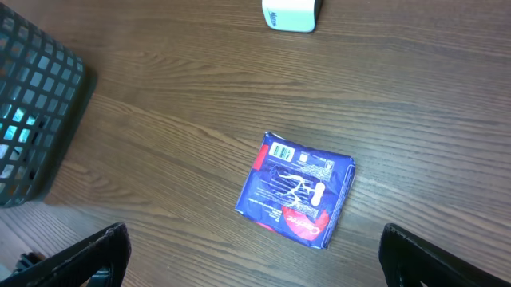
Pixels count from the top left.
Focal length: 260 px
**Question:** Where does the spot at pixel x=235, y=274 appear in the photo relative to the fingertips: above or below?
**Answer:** below

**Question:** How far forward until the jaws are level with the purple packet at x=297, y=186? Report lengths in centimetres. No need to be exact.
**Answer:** ~21 centimetres

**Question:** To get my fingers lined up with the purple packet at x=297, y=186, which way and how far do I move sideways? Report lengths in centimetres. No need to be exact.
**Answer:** right by 6 centimetres

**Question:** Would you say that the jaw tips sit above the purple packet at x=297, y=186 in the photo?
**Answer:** no

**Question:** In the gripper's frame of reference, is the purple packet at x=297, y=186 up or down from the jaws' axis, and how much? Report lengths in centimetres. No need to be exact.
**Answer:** down by 12 centimetres

